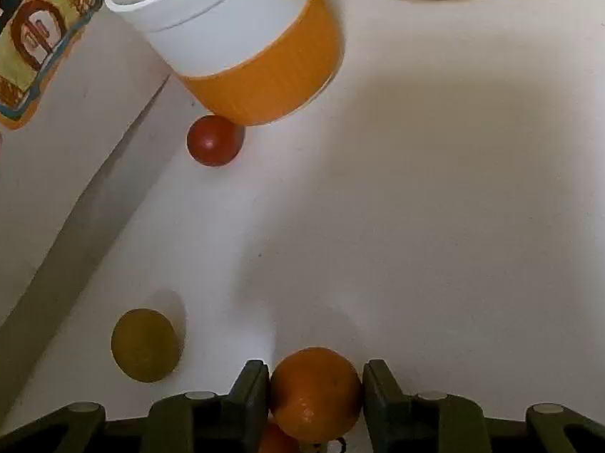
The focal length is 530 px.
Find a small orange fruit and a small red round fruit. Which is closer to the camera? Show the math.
Small orange fruit: pixel (315, 387), depth ≈ 14.5 cm
Small red round fruit: pixel (212, 140), depth ≈ 24.7 cm
Depths: 14.5 < 24.7
Closer to the camera: small orange fruit
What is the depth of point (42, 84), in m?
0.21
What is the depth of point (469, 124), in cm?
20.7
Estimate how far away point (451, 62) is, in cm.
22.8
